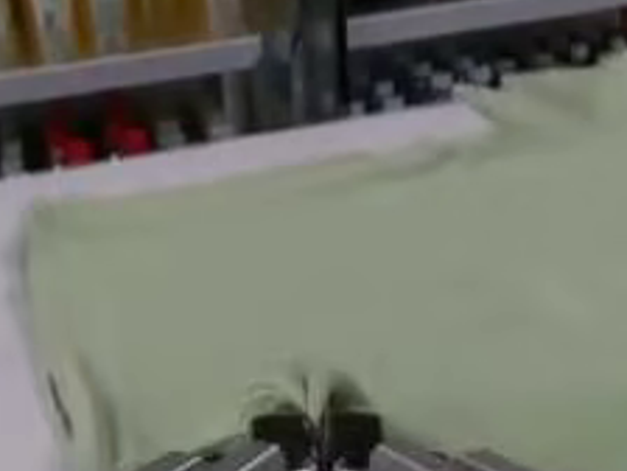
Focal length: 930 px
[request] What depth would a depth sensor at the camera report for pixel 236,130?
[reply] 137 cm
[request] Not the pixel distance, the real one: how far is pixel 426,60 from pixel 247,116?
[reply] 30 cm
[request] Going by depth from the camera, is pixel 382,192 the nearer one relative to pixel 247,116? Answer yes or no.
[reply] yes
[request] camera to pixel 102,419 distance pls
[reply] 38 cm
